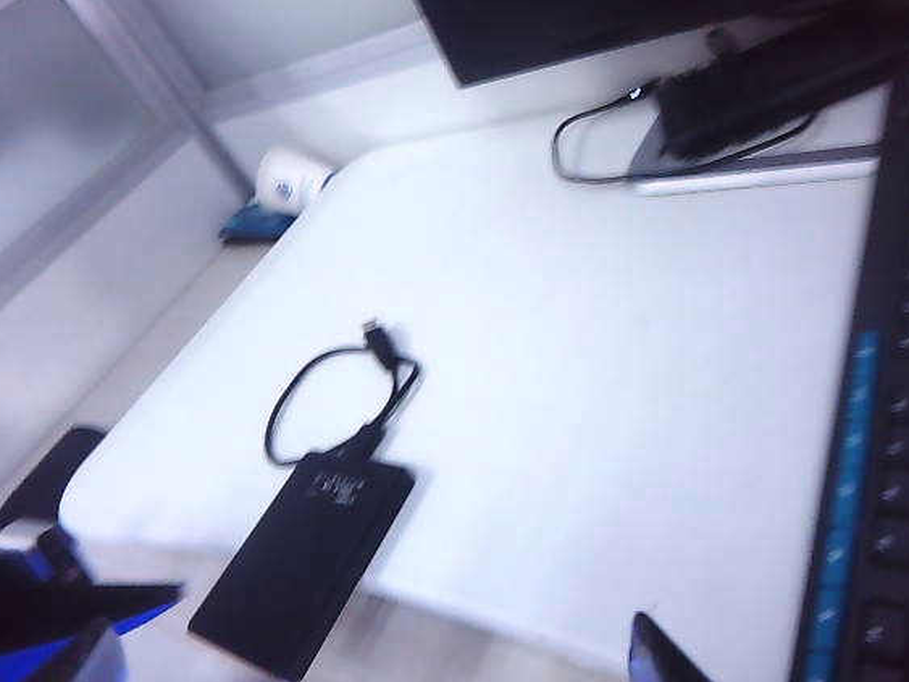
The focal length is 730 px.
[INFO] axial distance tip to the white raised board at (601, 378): 261 millimetres
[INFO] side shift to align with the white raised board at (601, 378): 85 millimetres right
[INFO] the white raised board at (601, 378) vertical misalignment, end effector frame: 137 millimetres down
